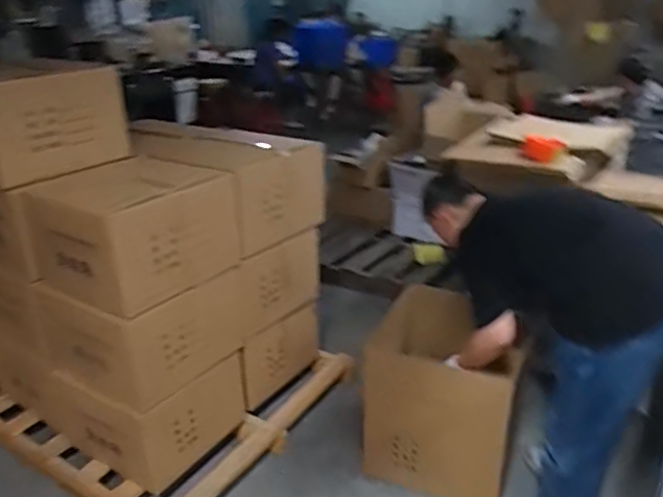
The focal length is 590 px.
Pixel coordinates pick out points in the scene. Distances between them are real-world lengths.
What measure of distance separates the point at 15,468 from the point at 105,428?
393 millimetres

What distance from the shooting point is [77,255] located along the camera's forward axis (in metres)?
1.411

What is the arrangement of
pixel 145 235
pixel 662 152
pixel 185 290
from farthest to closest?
pixel 662 152 → pixel 185 290 → pixel 145 235

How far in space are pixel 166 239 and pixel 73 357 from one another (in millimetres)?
507

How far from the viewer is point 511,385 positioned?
1629 mm

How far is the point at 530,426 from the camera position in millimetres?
2057

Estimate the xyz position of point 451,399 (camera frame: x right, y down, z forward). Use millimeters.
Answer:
(338, 427, 1681)

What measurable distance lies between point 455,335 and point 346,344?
2.350ft

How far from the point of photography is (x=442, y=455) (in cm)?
170.8

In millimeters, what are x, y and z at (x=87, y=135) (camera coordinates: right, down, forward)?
(-669, -310, 1568)

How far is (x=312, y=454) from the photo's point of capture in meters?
1.853

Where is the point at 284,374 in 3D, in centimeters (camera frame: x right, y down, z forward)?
(-16.5, 44.0, 204.5)

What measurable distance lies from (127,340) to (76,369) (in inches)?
11.45

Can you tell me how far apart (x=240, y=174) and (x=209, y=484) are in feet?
2.925

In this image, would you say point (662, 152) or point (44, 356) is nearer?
point (44, 356)

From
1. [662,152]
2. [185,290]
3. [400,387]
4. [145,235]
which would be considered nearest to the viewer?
[145,235]

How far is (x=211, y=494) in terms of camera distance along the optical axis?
5.404 ft

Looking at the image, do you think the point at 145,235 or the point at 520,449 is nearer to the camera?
the point at 145,235

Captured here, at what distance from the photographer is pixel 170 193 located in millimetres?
1405

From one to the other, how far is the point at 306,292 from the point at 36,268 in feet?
2.803

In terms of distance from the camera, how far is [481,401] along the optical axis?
166.3cm

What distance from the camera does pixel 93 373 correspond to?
1593 millimetres

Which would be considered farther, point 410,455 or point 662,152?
point 662,152
